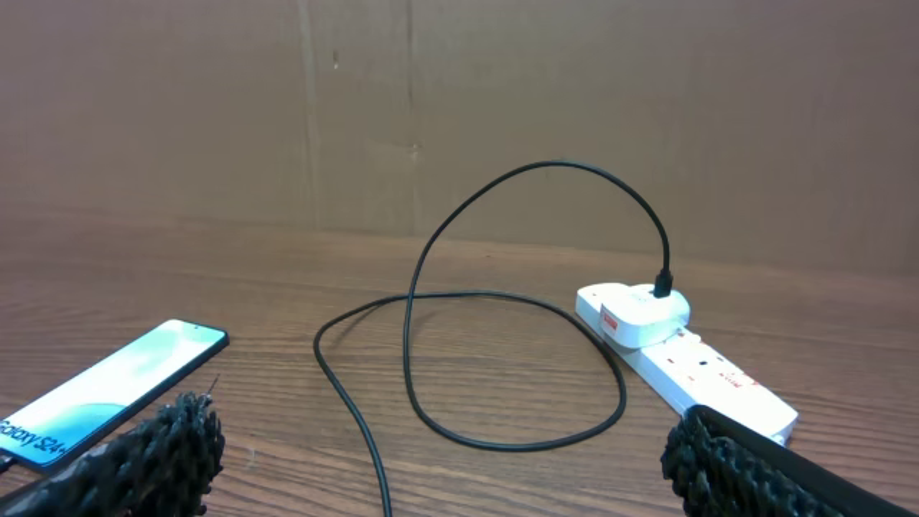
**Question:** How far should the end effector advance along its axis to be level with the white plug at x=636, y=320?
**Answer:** About 24.8 cm.

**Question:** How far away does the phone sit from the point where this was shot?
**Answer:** About 32.5 cm.

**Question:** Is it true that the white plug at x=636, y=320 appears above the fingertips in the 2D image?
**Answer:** Yes.

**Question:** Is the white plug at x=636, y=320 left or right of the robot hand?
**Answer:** Right.

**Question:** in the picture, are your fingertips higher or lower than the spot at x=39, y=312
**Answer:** Lower.

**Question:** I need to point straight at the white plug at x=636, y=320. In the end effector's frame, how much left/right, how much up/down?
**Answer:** Right by 14.4 cm and down by 13.1 cm.

